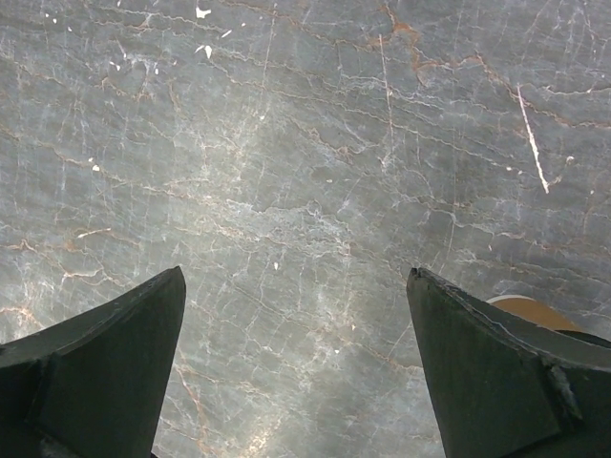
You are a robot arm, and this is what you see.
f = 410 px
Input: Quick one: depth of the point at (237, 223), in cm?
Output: Its depth is about 30.7 cm.
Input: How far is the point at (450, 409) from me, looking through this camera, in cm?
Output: Looks like 10.9 cm.
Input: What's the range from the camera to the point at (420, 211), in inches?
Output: 10.9 in, roughly.
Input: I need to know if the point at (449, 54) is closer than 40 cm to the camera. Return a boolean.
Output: true
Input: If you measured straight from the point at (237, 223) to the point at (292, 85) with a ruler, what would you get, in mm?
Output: Straight line: 106 mm.
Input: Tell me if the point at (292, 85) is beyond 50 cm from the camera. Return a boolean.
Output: false
